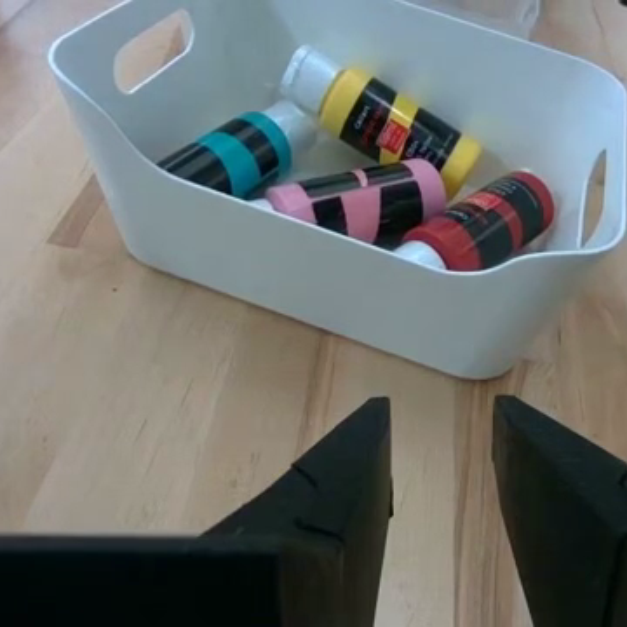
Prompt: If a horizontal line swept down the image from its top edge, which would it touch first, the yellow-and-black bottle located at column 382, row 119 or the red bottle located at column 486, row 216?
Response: The yellow-and-black bottle.

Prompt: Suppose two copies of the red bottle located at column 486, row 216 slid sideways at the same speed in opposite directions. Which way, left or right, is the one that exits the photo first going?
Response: Right.

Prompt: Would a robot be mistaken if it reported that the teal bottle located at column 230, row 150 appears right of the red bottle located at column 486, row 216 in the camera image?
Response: Yes.

